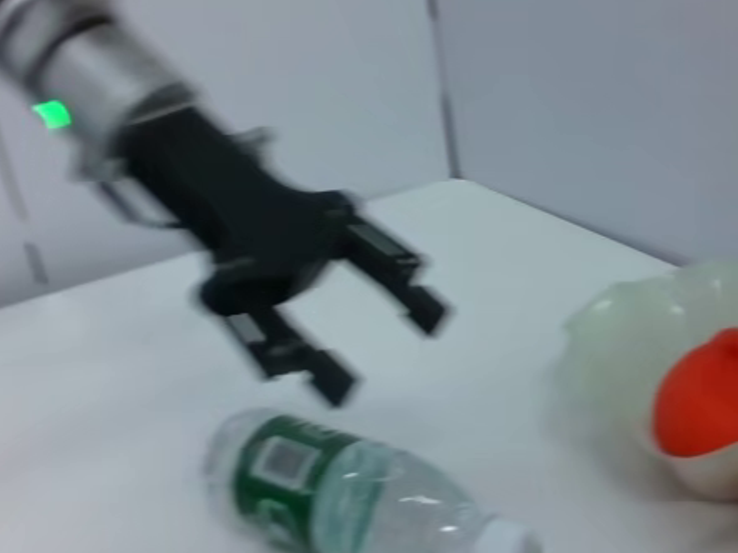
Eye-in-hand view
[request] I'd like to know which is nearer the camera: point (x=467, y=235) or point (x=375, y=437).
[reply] Point (x=375, y=437)
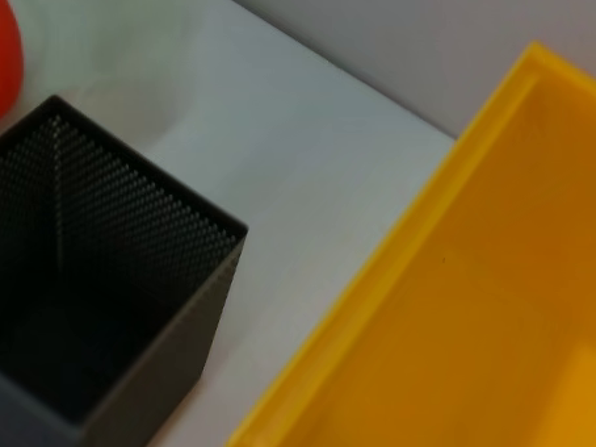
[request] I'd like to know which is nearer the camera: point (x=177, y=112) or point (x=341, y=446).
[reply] Point (x=341, y=446)
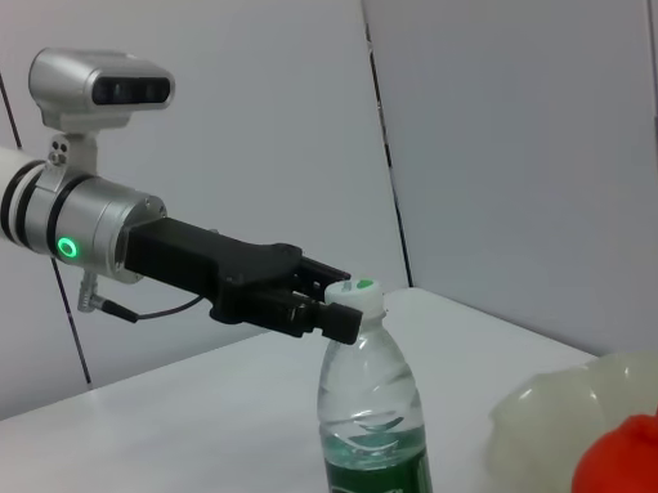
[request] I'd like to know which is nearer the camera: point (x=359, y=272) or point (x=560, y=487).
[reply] Point (x=560, y=487)
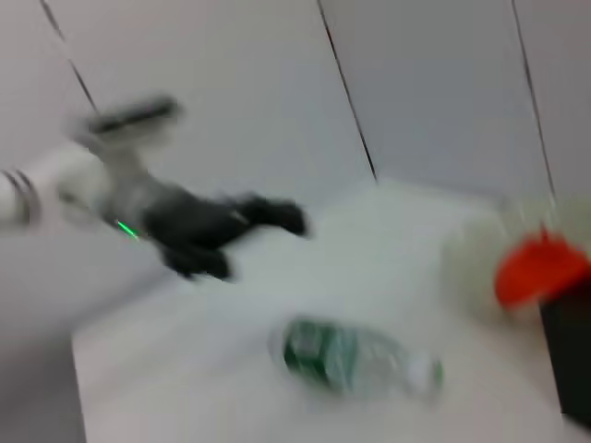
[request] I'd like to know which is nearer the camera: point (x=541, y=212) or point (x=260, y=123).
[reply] Point (x=541, y=212)
